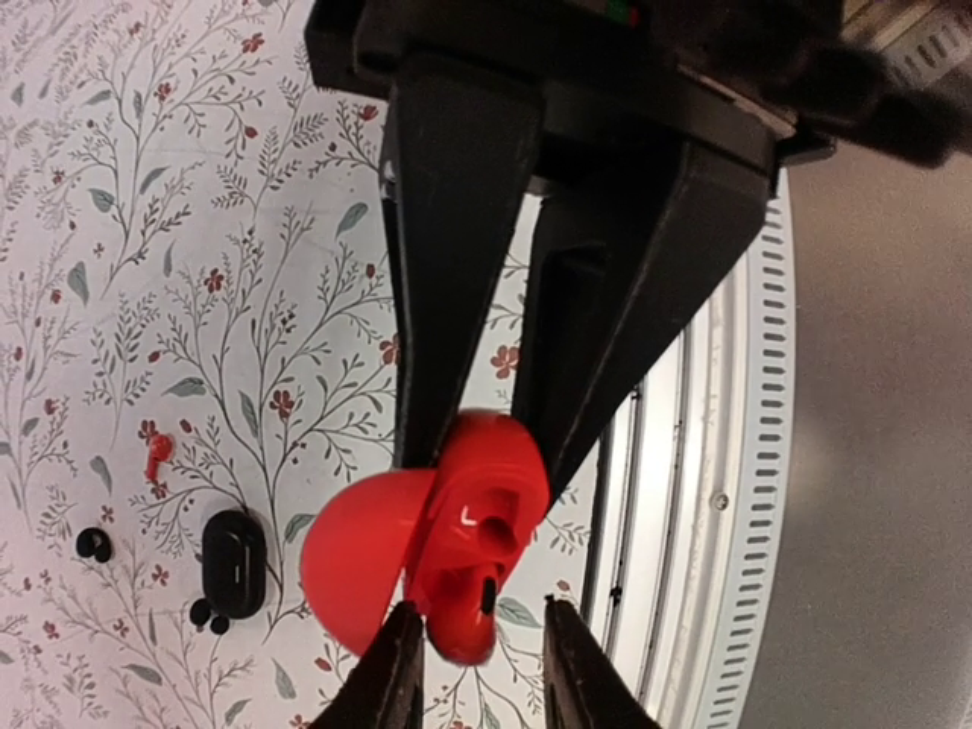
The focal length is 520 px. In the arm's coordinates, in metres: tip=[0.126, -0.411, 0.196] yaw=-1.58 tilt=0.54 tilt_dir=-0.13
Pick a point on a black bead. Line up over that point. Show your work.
Black bead: pixel (201, 611)
Spot straight below the gripper: (483, 619)
Error right in the image ≈ -0.160 m
Error up in the image ≈ -0.088 m
Image right, in the arm's axes = (cos(yaw), sin(yaw)) = (cos(-1.58), sin(-1.58)) = (-0.009, -1.000)
Image up, in the arm's axes = (-sin(yaw), cos(yaw)) = (1.000, -0.009)
Move = error right * image right + error up * image up = -0.160 * (-0.009, -1.000) + (-0.088) * (1.000, -0.009) = (-0.087, 0.161) m
New position = tip + move = (0.126, -0.411) + (-0.087, 0.161) = (0.039, -0.250) m
Length of the move = sqrt((-0.087)^2 + 0.161^2) = 0.183 m
Lined up before the move (within 0.02 m)? 0.183 >= 0.02, so no
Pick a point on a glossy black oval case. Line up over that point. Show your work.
Glossy black oval case: pixel (234, 545)
Spot straight below the gripper: (483, 619)
Error right in the image ≈ -0.128 m
Error up in the image ≈ -0.039 m (as if seen from straight overhead; perspective puts the point's pixel above the landing spot)
Image right, in the arm's axes = (cos(yaw), sin(yaw)) = (cos(-1.58), sin(-1.58)) = (-0.009, -1.000)
Image up, in the arm's axes = (-sin(yaw), cos(yaw)) = (1.000, -0.009)
Move = error right * image right + error up * image up = -0.128 * (-0.009, -1.000) + (-0.039) * (1.000, -0.009) = (-0.038, 0.128) m
New position = tip + move = (0.126, -0.411) + (-0.038, 0.128) = (0.088, -0.283) m
Length of the move = sqrt((-0.038)^2 + 0.128^2) = 0.134 m
Lined up before the move (within 0.02 m)? 0.134 >= 0.02, so no
